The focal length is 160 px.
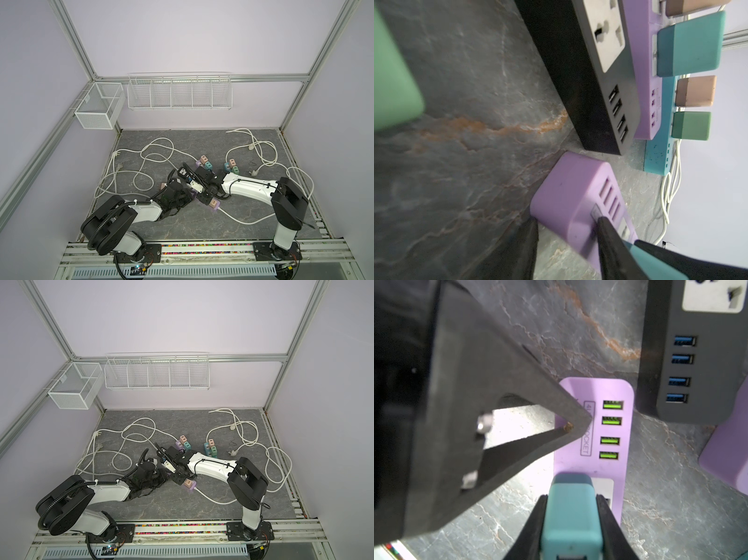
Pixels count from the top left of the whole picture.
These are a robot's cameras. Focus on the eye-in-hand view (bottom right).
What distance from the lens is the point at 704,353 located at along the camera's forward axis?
87mm

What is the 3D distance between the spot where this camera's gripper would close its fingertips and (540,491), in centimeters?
5.7

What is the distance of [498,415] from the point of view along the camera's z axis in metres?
0.135

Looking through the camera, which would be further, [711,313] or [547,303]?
[547,303]

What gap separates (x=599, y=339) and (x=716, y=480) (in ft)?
0.505

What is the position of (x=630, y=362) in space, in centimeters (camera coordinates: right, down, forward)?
(5.5, -4.2, 11.9)

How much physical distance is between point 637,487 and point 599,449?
7.0 cm

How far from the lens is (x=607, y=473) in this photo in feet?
0.342

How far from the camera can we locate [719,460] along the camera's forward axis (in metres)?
0.113

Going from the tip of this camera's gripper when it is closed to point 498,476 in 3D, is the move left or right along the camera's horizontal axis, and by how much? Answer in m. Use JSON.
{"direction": "left", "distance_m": 0.029}

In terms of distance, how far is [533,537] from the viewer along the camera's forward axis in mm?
67

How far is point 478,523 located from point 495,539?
0.073ft

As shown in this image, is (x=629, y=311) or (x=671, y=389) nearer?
(x=671, y=389)

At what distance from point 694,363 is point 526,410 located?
0.119 metres

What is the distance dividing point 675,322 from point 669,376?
0.028 meters

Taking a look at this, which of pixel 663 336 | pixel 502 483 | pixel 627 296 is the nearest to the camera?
pixel 502 483

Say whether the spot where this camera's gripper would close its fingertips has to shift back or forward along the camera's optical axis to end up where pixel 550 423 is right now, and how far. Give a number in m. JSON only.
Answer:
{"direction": "forward", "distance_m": 0.037}

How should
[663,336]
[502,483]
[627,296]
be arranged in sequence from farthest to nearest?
[627,296] > [663,336] > [502,483]

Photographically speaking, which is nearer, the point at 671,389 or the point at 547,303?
the point at 671,389

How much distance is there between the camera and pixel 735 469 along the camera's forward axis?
102 mm

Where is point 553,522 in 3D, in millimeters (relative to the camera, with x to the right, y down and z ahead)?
(-3, 41, 70)

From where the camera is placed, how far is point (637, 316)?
0.112 metres

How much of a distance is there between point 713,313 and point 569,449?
0.366 ft

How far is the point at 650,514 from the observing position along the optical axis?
14.4 centimetres

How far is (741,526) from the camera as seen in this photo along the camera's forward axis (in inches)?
5.56

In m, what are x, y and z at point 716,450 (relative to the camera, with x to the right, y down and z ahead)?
(0.122, 0.022, 0.118)

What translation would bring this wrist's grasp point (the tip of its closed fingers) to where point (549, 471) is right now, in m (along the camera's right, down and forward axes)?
(-0.014, -0.005, 0.046)
